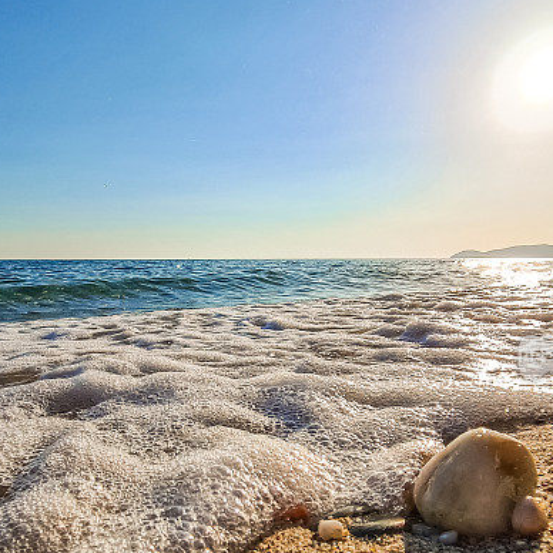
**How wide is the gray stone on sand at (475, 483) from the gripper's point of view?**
About 6.0 centimeters across.

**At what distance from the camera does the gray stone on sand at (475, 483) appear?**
26.8 centimeters, roughly.

